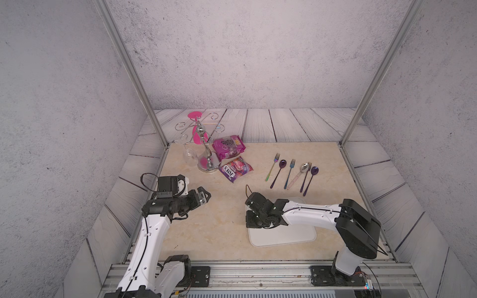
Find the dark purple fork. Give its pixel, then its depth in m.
(309, 164), 1.110 m
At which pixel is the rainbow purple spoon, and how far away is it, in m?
(282, 164), 1.109 m
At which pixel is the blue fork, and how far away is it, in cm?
(292, 163), 112.6 cm
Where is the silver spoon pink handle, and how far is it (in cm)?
(304, 168), 108.3 cm
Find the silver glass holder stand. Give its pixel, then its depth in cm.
(208, 161), 111.9 cm
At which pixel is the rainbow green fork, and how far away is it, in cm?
(276, 160), 114.5 cm
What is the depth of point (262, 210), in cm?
67.0
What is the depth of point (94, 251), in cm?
68.1
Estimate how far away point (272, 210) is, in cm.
63.4
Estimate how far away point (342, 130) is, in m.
1.204
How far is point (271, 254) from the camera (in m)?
0.806
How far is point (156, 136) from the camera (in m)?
1.183
